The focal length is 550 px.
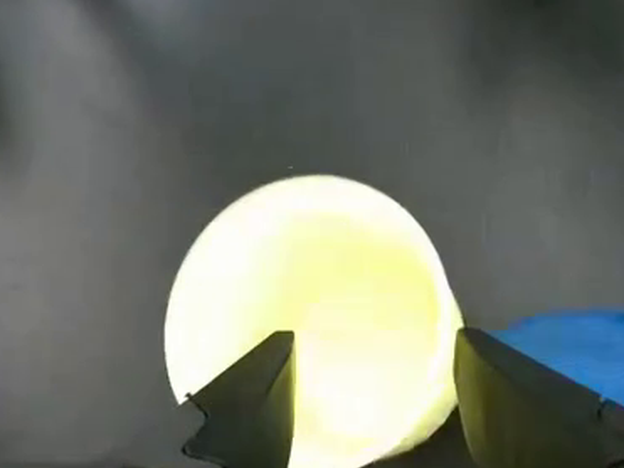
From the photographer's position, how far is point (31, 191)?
34.5cm

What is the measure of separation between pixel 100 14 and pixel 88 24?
0.035ft

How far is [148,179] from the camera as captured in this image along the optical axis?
314 millimetres

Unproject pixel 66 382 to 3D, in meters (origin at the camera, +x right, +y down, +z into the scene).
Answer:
(-0.131, 0.080, 0.289)

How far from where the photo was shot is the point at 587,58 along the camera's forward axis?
24.4 cm

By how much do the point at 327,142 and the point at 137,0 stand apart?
0.185 m

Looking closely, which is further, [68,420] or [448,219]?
[68,420]

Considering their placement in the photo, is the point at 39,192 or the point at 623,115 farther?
the point at 39,192

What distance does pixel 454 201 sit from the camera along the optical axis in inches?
9.66

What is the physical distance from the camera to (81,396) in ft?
0.931

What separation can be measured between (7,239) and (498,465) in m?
0.337

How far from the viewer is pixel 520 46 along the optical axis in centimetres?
25.8

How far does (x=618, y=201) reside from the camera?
0.723ft

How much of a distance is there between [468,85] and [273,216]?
0.475 ft

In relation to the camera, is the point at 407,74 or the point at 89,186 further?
the point at 89,186

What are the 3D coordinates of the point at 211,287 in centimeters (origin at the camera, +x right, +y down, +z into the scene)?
(-3.0, 1.6, 16.3)

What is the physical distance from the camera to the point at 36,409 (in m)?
0.291

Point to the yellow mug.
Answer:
(312, 317)
